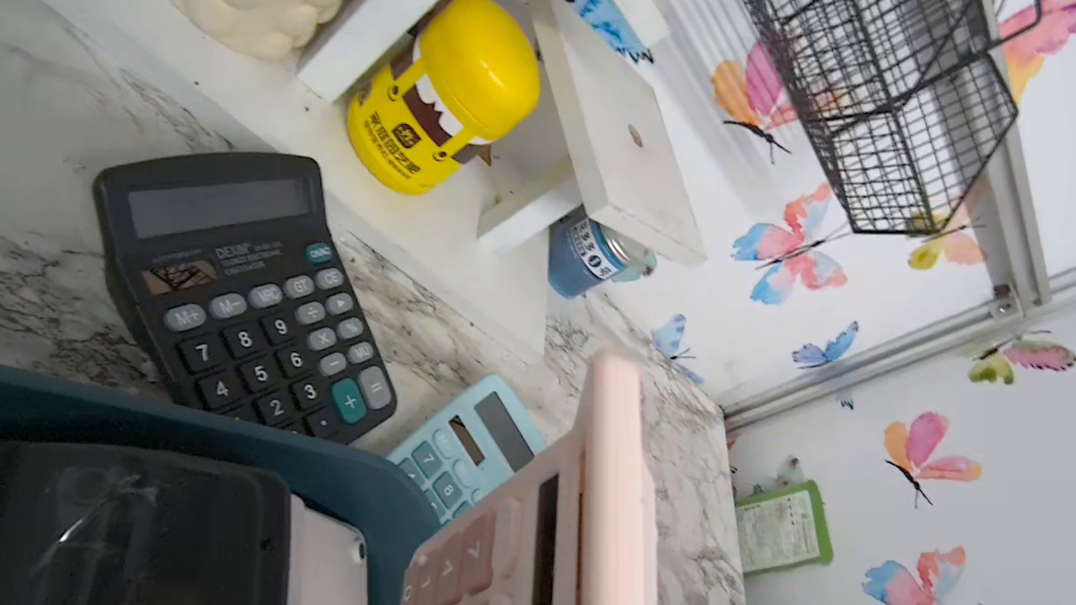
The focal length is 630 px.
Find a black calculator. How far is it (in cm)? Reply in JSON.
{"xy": [232, 294], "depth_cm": 30.6}
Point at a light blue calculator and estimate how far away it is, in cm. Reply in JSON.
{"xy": [477, 442], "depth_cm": 41.0}
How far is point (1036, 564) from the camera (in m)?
0.659
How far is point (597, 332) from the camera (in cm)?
66.2
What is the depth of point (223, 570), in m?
0.195
